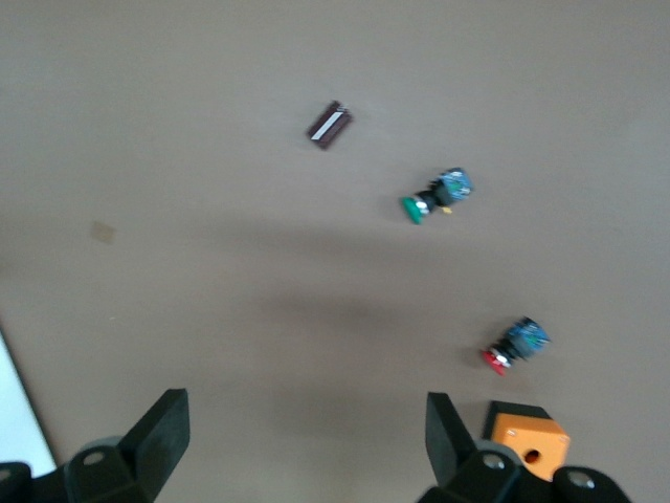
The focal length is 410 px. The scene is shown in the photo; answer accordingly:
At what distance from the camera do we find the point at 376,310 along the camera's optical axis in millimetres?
531

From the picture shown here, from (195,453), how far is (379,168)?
47.3cm

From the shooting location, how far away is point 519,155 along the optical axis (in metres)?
0.489

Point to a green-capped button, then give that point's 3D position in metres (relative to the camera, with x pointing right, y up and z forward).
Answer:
(438, 197), at (0.118, 0.065, 0.476)

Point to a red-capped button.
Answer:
(515, 346)

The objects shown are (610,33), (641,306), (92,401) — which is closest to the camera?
(610,33)

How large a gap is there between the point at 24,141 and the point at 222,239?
270mm

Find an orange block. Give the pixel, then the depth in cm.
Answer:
(529, 440), 49.7 cm

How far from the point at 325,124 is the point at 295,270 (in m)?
0.184

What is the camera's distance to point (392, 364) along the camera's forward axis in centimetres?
54.5

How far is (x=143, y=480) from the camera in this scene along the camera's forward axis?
0.385ft

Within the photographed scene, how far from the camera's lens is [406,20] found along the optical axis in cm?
46.2

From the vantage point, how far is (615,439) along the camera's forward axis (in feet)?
1.840

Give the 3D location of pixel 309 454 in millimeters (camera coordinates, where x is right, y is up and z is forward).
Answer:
(-40, -286, 574)

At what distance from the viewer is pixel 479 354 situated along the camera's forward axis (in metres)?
0.540

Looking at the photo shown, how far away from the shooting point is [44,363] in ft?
1.814

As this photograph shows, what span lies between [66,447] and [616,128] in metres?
0.848

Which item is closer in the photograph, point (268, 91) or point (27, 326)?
point (268, 91)

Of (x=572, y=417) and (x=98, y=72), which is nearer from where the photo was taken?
(x=98, y=72)

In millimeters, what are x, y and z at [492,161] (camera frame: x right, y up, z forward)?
(188, 111, 491)
